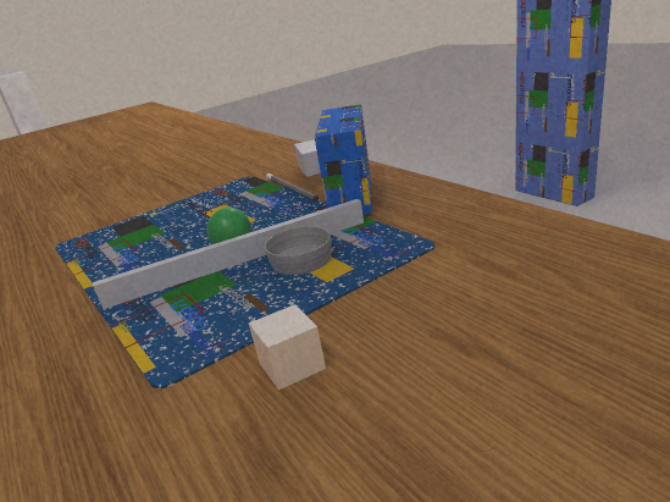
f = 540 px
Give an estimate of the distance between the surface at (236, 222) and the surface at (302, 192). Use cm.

14.8

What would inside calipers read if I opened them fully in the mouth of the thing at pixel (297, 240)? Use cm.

5.7

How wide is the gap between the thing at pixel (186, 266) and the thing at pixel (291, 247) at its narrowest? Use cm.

0.5

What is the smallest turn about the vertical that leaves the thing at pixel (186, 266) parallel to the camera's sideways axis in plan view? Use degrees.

24

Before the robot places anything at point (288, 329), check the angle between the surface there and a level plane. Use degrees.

0

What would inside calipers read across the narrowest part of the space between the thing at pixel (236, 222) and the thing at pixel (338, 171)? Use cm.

8.2

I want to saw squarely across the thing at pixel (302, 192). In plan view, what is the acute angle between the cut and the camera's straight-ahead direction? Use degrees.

59

